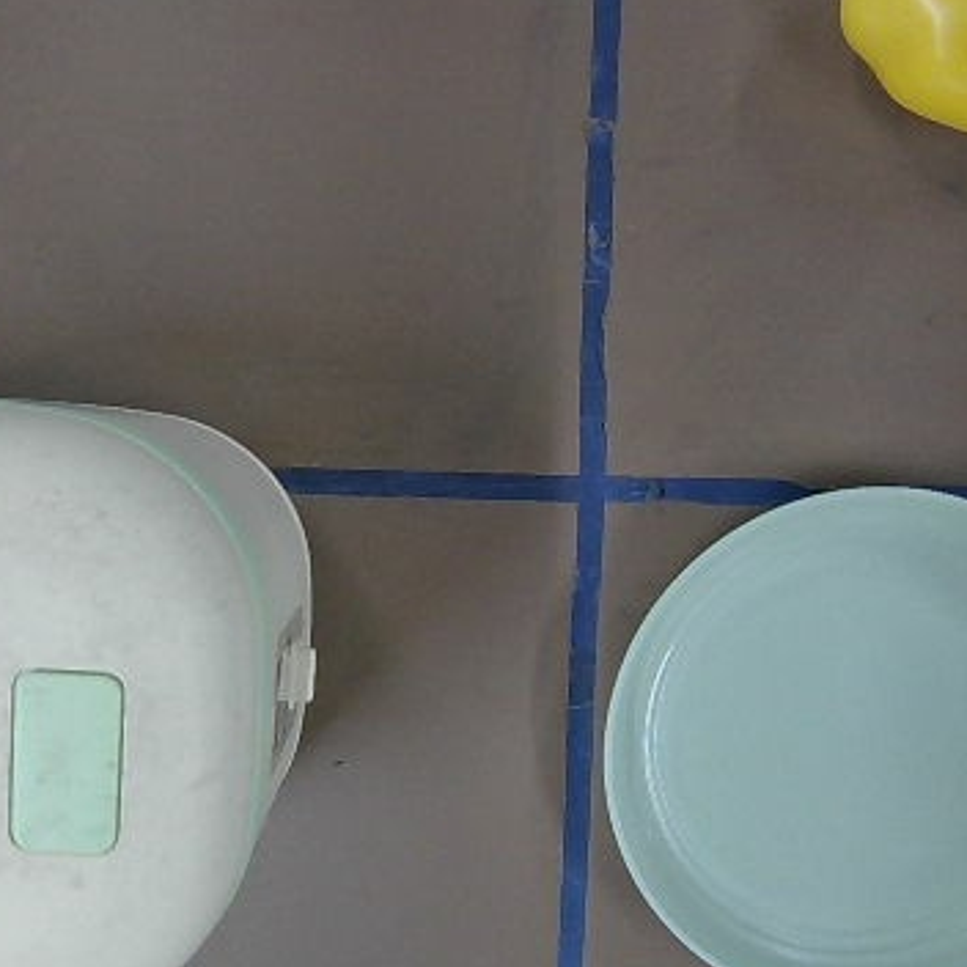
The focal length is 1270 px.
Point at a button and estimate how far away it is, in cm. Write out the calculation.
Location: (72, 762)
Opposite edges: (63, 855), (69, 671)
Span in pixels = sqrt((69 - 63)^2 + (855 - 671)^2) = 184 px
Actual span ≈ 4.5 cm
Depth = focal length * actual span / span in pixels = 1270 * 4.5 / 184 = 31.1 cm
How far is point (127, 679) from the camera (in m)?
0.302
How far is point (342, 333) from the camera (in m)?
0.471
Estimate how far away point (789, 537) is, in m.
0.466
